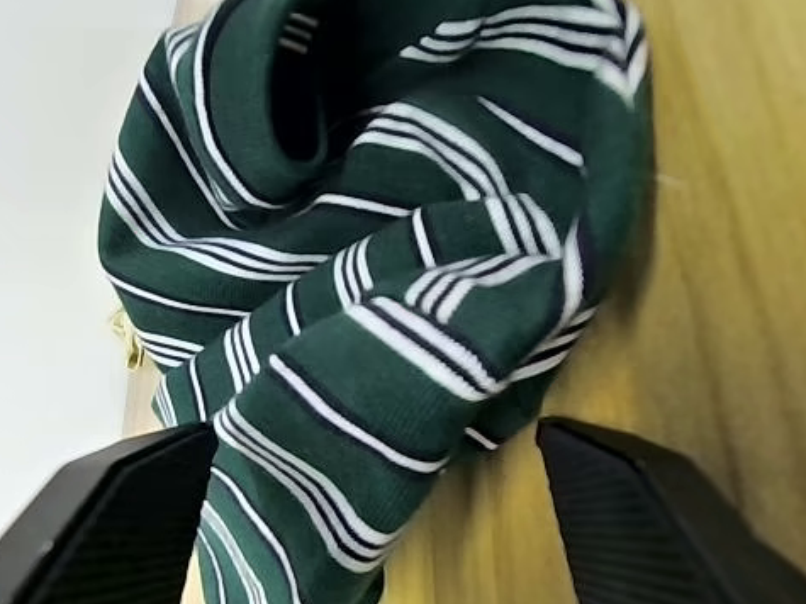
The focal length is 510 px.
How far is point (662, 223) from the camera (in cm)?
10.1
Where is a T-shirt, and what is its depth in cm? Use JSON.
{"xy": [372, 272], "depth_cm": 11.2}
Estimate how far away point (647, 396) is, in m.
0.10
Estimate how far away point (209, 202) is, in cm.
15.8
